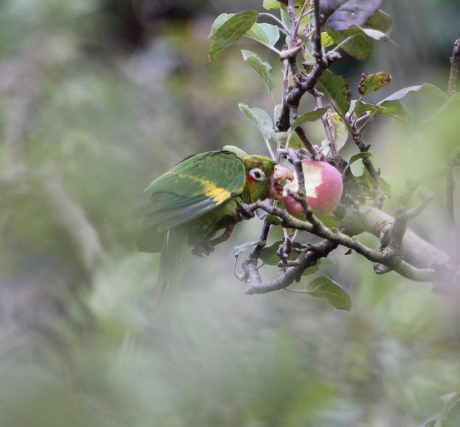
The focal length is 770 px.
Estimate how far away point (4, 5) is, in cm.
92.9
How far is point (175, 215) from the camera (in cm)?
77.9
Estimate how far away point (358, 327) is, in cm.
100.1
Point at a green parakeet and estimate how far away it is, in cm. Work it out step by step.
Location: (204, 204)
Opposite edges: (140, 250), (268, 158)
Size in the image = sqrt((268 - 140)**2 + (250 - 158)**2) = 158 px
Real size ~ 17.0 cm
Distance from the camera = focal length * real size / size in the image = 770 * 17.0 / 158 = 82.8 cm
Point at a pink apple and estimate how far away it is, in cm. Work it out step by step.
Location: (316, 189)
Opposite edges: (292, 215), (335, 169)
Size in the image = sqrt((335 - 292)**2 + (215 - 169)**2) = 63 px
Real size ~ 5.4 cm
Distance from the camera = focal length * real size / size in the image = 770 * 5.4 / 63 = 66.0 cm
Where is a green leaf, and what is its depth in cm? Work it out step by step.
Location: (414, 90)
Opposite edges: (377, 104), (446, 94)
Size in the image = sqrt((446 - 377)**2 + (104 - 94)**2) = 70 px
Real size ~ 5.7 cm
Distance from the camera = focal length * real size / size in the image = 770 * 5.7 / 70 = 62.7 cm
